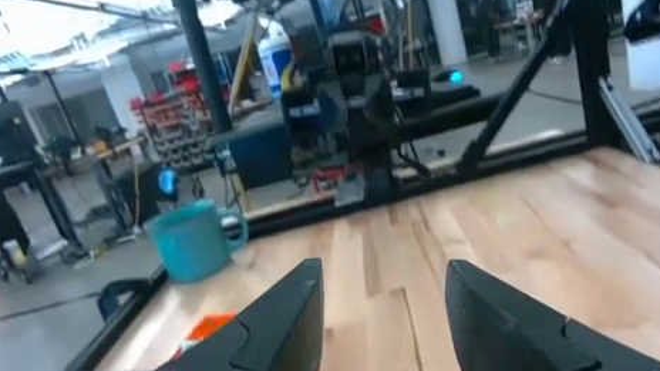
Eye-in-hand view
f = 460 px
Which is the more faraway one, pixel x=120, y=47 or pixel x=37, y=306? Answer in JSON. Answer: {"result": "pixel x=120, y=47"}
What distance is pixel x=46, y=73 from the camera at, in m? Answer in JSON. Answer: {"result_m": 3.52}
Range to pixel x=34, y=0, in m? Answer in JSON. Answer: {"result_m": 3.36}
